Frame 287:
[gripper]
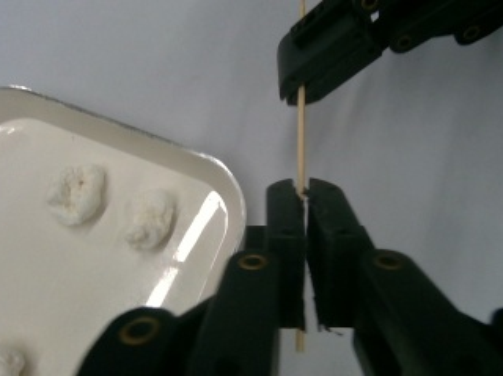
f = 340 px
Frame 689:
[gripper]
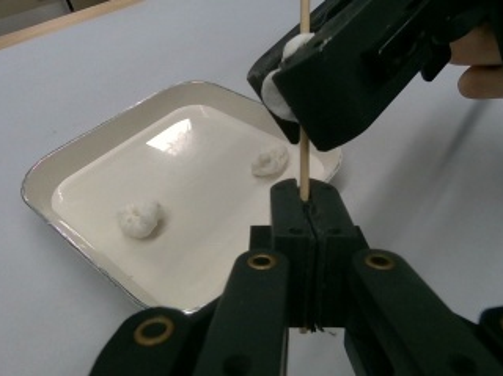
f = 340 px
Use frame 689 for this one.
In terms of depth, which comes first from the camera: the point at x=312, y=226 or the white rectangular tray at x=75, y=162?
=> point at x=312, y=226
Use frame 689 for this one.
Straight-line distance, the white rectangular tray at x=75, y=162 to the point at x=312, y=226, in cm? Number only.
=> 19.4
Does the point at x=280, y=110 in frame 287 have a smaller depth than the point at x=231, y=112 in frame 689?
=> Yes.
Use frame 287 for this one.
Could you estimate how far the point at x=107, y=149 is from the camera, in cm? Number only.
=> 17.4
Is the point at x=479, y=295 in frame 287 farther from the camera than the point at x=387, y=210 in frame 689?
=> No.
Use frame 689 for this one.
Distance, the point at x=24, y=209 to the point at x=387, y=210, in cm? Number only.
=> 21.9
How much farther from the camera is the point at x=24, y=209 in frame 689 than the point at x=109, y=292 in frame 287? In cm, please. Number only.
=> 5.8
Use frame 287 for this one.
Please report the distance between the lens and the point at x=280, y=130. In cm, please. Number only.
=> 17.9
